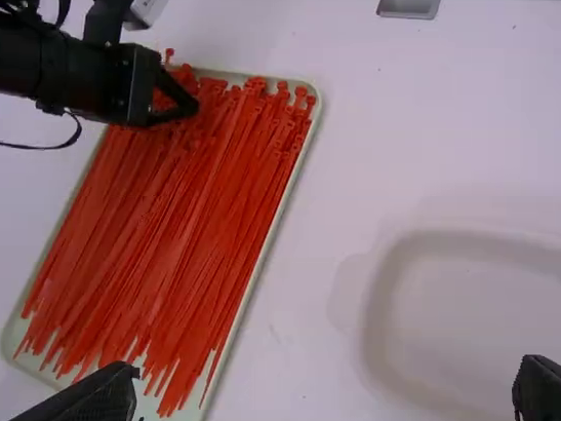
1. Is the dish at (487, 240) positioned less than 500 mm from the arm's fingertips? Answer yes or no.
Yes
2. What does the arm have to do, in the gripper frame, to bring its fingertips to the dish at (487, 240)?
Right 122 mm, down 65 mm, forward 202 mm
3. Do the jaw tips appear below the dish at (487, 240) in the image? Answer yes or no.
Yes
